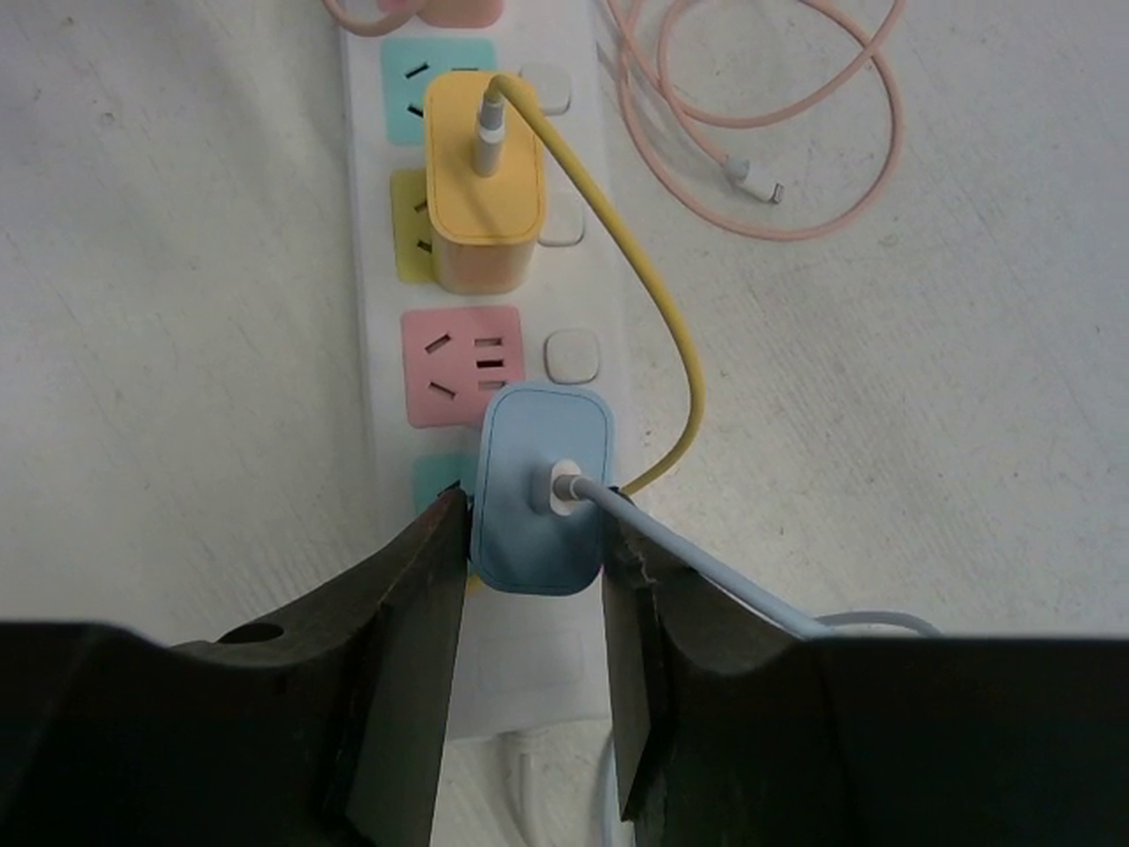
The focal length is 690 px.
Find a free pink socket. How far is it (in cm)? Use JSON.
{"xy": [461, 352], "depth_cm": 19.6}
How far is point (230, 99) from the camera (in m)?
0.224
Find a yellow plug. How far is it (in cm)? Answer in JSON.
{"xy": [487, 219], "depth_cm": 15.8}
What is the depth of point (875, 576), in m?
0.240
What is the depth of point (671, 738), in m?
0.059
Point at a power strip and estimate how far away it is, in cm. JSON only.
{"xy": [531, 669], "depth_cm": 18.8}
